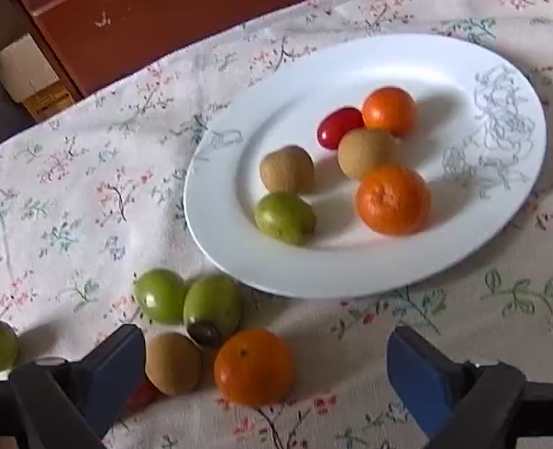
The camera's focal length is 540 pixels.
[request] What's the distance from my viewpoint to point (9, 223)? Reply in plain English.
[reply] I'd estimate 15.7 inches.
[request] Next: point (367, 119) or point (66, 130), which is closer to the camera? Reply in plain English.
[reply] That's point (367, 119).
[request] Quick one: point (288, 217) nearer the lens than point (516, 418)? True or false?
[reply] False.
